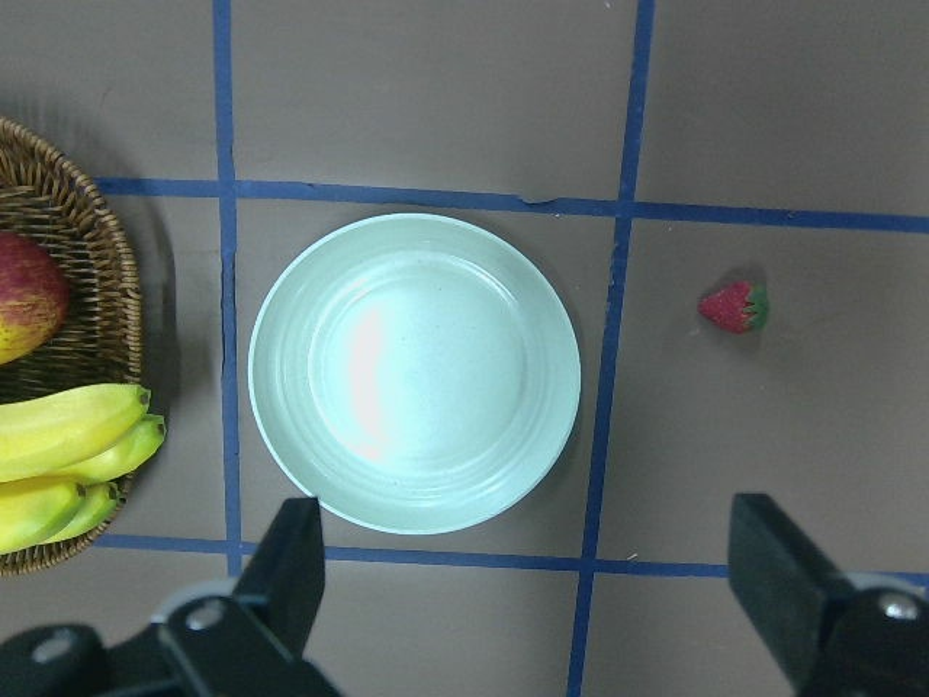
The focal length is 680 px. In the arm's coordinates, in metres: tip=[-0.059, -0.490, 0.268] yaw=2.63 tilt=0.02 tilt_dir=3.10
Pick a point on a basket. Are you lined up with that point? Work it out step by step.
Basket: pixel (52, 204)
Where the gripper would land: (496, 326)
Gap right in the picture ≈ -0.261 m
Gap up in the picture ≈ 0.077 m
Picture right, in the arm's axes = (cos(yaw), sin(yaw)) = (cos(2.63), sin(2.63)) = (-0.872, 0.490)
Picture up, in the arm's axes = (-sin(yaw), cos(yaw)) = (-0.490, -0.872)
Move = gap right × picture right + gap up × picture up = -0.261 × (-0.872, 0.490) + 0.077 × (-0.490, -0.872) = (0.190, -0.195) m
New position = tip + move = (-0.059, -0.490) + (0.190, -0.195) = (0.131, -0.685) m
Distance to move = √(0.190² + (-0.195)²) = 0.272 m
Lined up (within 0.02 m)? 0.272 ≥ 0.02, so no
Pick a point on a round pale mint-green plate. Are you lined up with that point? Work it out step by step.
Round pale mint-green plate: pixel (414, 363)
Where the gripper would land: (496, 326)
Gap right in the picture ≈ -0.051 m
Gap up in the picture ≈ -0.023 m
Picture right, in the arm's axes = (cos(yaw), sin(yaw)) = (cos(2.63), sin(2.63)) = (-0.872, 0.490)
Picture up, in the arm's axes = (-sin(yaw), cos(yaw)) = (-0.490, -0.872)
Move = gap right × picture right + gap up × picture up = -0.051 × (-0.872, 0.490) + (-0.023) × (-0.490, -0.872) = (0.056, -0.005) m
New position = tip + move = (-0.059, -0.490) + (0.056, -0.005) = (-0.003, -0.495) m
Distance to move = √(0.056² + (-0.005)²) = 0.056 m
Lined up (within 0.02 m)? 0.056 ≥ 0.02, so no
